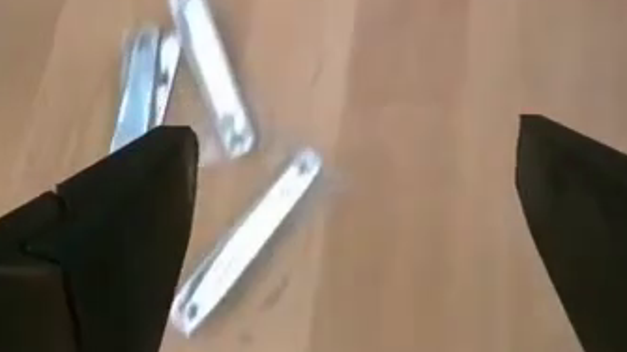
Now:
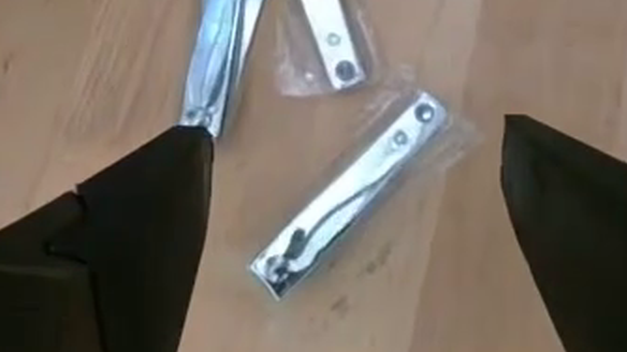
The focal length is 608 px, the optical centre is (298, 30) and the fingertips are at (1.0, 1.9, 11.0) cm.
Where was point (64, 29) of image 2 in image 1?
[3, 125]
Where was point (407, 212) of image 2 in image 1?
[296, 253]
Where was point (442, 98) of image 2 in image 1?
[319, 156]
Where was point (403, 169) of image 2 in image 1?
[292, 214]
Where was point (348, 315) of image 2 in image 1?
[253, 345]
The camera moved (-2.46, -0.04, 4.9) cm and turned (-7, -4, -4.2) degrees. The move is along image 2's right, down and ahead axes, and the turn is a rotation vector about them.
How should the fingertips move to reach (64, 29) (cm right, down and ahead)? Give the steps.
Same point in image 1: (3, 125)
Lens distortion: small, but the shift is too small to rely on once the turn is undone
Estimated depth: about 23.9 cm
Right of the camera = (x - centre x) * depth / focal length = (64 - 298) * 23.9 / 608 = -9.2 cm
Down from the camera = (y - centre y) * depth / focal length = (29 - 30) * 23.9 / 608 = 0.0 cm
Offset = (right, down, depth) - fingertips = (-9.2, 0.0, 23.9) - (1.0, 1.9, 11.0) = (-10.2, -1.9, 12.9) cm
Would the fingertips close on that exact spot? no
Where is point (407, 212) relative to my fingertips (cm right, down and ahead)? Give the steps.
Same point in image 1: (296, 253)
Lens distortion: small
With the camera's turn undone = (296, 253) rotated by (7, 4, 4.2) degrees = (325, 173)
Parallax in x = 325 - 407 = -82 px
Pixels from centre = 325 - 298 = 27 px
Depth = (focal length * move right - pixels from centre * move ahead) / parallax = (608 * (-2.46) - 27 * 4.9) / (-82) = (-1495.68 - 132.3) / (-82) = -1627.98 / (-82) = 19.9 cm
Right of the camera = (x - centre x) * depth / focal length = (407 - 298) * 19.9 / 608 = 3.6 cm
Down from the camera = (y - centre y) * depth / focal length = (212 - 30) * 19.9 / 608 = 6.0 cm
Offset = (right, down, depth) - fingertips = (3.6, 6.0, 19.9) - (1.0, 1.9, 11.0) = (2.6, 4.1, 8.9) cm
Would the fingertips close on that exact spot? no
